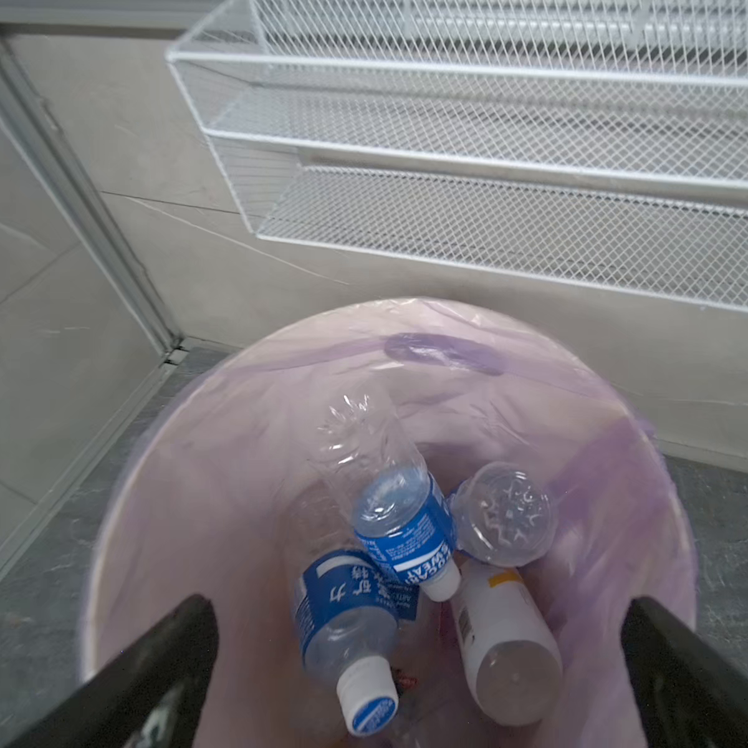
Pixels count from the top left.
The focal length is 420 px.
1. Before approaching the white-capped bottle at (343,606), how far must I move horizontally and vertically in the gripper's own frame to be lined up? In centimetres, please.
It's 4.6 centimetres to the left and 14.9 centimetres down.
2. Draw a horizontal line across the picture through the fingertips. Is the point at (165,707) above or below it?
In the picture, the point at (165,707) is below the fingertips.
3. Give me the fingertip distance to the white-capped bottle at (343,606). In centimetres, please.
The gap is 19.0 centimetres.
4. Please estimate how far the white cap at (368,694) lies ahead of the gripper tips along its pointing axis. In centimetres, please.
Roughly 6.1 centimetres ahead of the tips.
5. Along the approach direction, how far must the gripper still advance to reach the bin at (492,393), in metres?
Roughly 0.204 metres.
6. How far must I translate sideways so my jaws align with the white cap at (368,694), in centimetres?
2.5 centimetres to the left, approximately.
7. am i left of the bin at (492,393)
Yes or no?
yes
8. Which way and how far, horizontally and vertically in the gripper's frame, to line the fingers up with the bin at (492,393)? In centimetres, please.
In the gripper frame, pointing the fingers straight at the bin at (492,393) calls for a shift of 5.5 centimetres to the right and 6.3 centimetres down.
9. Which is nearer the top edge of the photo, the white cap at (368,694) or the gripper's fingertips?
The gripper's fingertips are nearer the top of the photo than the white cap at (368,694).
